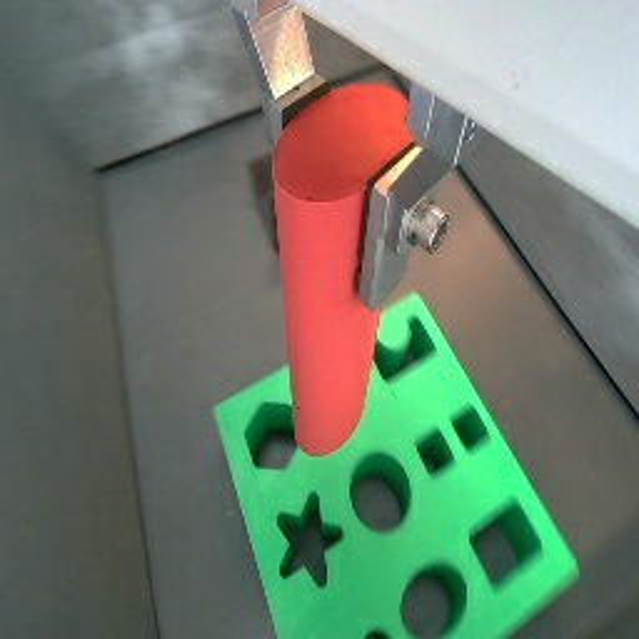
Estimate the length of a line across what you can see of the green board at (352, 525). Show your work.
Physical size ≈ 22.7 cm
Edge pixels: (262, 577), (503, 440)
Size in pixels = √((503 - 262)² + (577 - 440)²) = 277 px
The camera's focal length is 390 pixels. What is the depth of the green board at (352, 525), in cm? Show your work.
Distance from the camera = focal length · physical size / size in pixels = 390 · 22.7 / 277 = 32.0 cm
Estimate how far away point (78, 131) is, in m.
0.566
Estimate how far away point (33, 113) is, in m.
0.531
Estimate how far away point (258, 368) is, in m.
0.443
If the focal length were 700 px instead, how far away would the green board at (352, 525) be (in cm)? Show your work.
Distance from the camera = focal length · physical size / size in pixels = 700 · 22.7 / 277 = 57.4 cm
